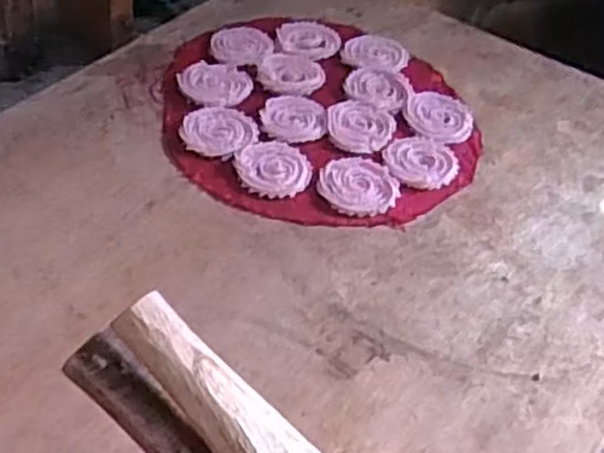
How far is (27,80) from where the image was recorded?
3.117 ft

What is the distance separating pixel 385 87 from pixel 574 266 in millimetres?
289

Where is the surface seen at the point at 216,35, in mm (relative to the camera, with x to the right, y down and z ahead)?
(-103, -230, 891)

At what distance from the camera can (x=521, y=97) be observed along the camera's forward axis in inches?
33.87

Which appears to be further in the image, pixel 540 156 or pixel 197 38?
pixel 197 38

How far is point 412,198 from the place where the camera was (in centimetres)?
72.4

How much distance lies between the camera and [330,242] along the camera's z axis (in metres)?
0.678

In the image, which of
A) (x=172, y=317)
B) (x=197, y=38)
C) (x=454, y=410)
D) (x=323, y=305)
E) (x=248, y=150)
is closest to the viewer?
(x=172, y=317)

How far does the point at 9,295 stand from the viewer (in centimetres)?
60.3

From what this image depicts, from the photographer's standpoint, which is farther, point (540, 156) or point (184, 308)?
point (540, 156)

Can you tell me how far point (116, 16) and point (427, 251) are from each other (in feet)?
1.715

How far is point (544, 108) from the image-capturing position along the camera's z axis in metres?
0.851

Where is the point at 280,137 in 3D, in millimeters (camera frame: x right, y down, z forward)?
(-22, -92, 765)

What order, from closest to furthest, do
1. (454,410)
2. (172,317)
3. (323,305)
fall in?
(172,317) → (454,410) → (323,305)

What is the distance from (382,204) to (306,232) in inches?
3.19

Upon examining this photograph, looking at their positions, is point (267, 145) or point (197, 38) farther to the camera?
point (197, 38)

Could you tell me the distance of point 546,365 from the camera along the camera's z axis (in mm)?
602

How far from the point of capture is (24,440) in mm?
508

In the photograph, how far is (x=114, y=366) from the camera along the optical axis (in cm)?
30.6

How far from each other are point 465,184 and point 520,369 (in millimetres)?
217

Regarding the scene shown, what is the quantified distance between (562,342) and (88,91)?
0.542 meters

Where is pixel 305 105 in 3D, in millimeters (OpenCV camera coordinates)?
(3, -130, 803)

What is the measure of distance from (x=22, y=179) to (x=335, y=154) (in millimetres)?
307
